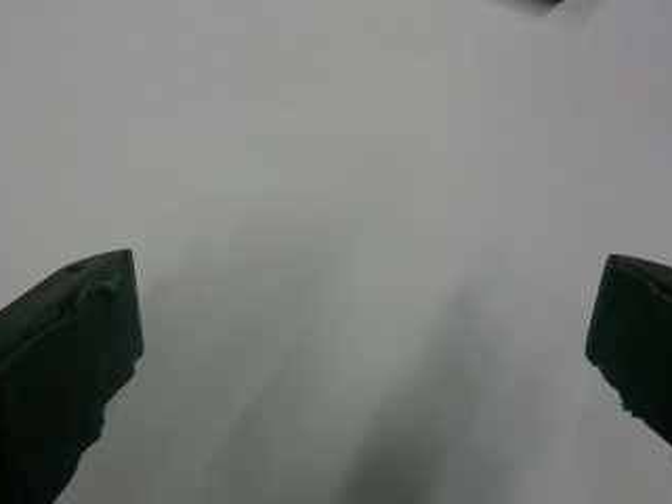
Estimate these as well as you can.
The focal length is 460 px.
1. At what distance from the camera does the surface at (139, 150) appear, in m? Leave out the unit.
0.175
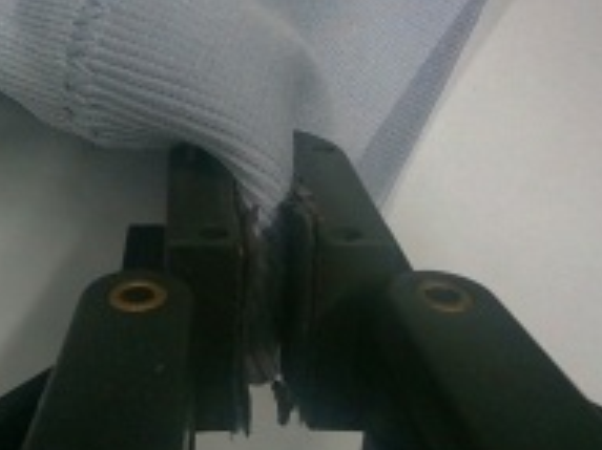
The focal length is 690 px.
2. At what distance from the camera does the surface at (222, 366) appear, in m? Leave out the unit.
0.082
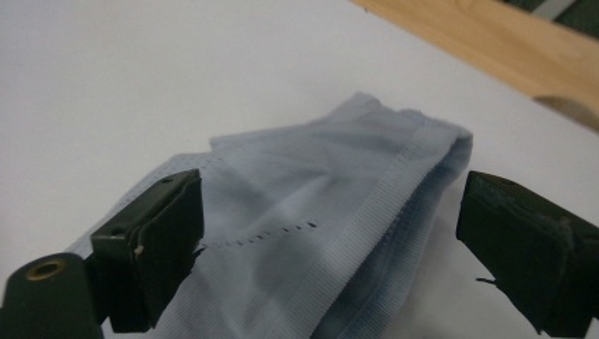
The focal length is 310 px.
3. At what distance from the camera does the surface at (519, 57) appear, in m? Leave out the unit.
0.224
